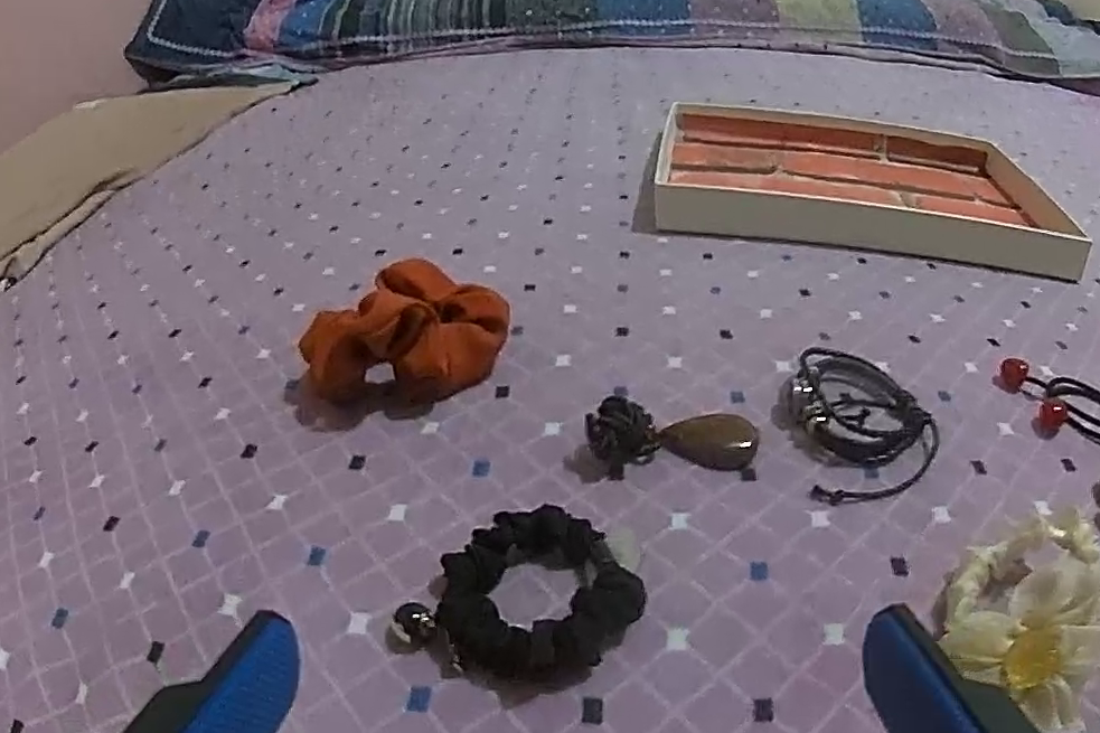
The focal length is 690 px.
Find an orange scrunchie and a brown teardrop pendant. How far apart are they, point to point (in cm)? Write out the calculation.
Orange scrunchie: at (441, 334), depth: about 29.8 cm
Brown teardrop pendant: at (721, 439), depth: about 27.1 cm
Offset across the image: about 12.5 cm
Depth offset = 29.8 - 27.1 = 2.7 cm
Total distance = sqrt(offset across the image^2 + depth offset^2) = sqrt(12.5^2 + 2.7^2) = 12.8 cm
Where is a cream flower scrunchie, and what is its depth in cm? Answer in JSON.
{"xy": [1037, 641], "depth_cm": 17.1}
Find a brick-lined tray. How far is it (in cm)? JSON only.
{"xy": [777, 157], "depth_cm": 57.9}
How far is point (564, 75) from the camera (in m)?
0.893
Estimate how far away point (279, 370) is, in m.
0.330
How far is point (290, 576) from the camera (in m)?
0.230
